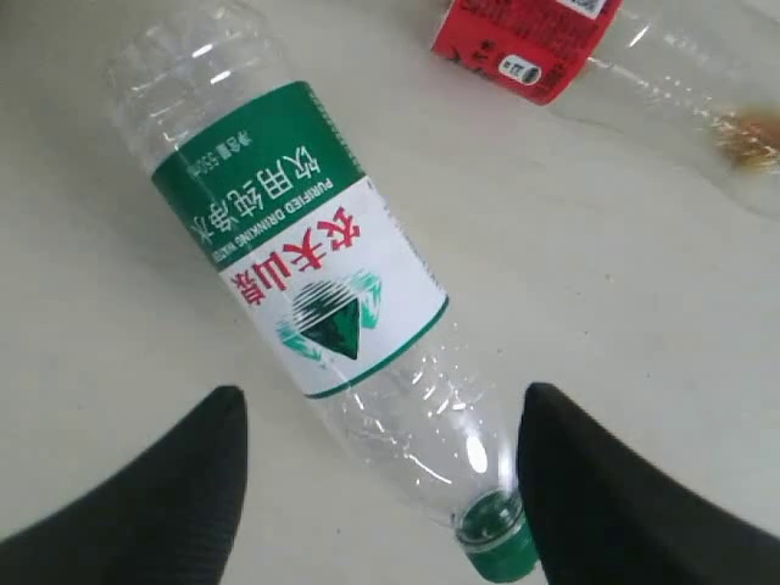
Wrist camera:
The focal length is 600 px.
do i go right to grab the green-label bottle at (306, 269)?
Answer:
No
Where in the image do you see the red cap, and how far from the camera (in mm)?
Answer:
Not in the image
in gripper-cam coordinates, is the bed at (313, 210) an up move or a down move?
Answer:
No bed in view
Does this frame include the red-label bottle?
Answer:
Yes
